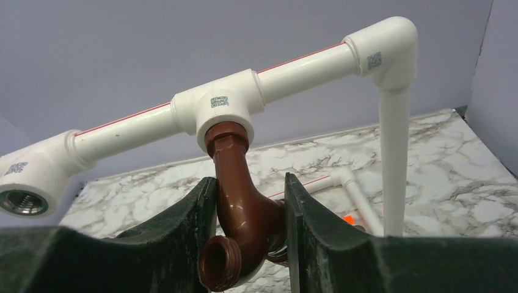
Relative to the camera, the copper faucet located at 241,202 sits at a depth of 127 mm.
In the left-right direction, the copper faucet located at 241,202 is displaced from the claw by 4 mm left.
